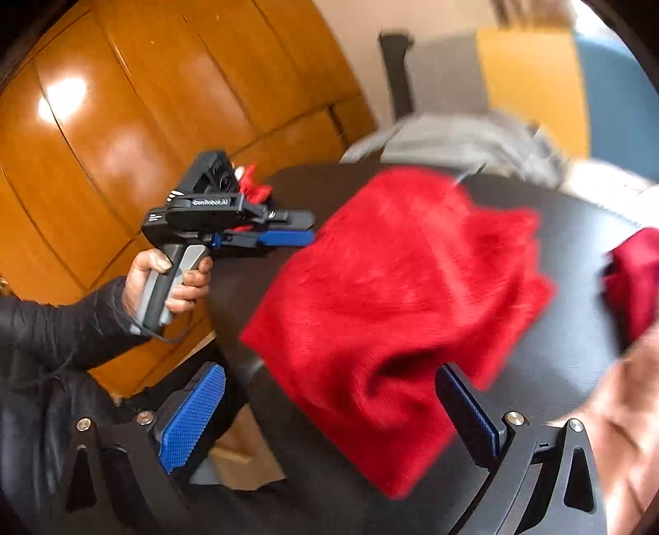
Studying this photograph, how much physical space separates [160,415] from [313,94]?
4.958 feet

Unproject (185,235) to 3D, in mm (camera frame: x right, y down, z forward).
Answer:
(-142, -54, 221)

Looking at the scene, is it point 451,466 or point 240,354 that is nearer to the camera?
point 451,466

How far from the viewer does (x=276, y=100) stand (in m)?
1.004

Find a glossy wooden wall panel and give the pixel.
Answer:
(123, 103)

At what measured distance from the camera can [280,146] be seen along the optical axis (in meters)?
1.115

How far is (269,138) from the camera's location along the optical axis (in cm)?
107.1

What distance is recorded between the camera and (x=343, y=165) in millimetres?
679

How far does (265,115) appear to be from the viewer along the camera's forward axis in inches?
39.80

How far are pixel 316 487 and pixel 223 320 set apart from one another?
0.293 metres

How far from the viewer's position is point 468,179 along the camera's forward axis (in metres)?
0.377

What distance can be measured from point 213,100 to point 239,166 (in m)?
0.373

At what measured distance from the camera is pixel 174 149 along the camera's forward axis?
84.0 centimetres

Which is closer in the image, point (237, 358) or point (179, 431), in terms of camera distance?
point (179, 431)

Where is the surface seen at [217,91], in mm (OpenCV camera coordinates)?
(-518, -921, 831)

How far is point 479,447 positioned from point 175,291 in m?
0.269

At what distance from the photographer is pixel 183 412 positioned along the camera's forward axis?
0.235ft

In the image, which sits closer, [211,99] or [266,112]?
[211,99]
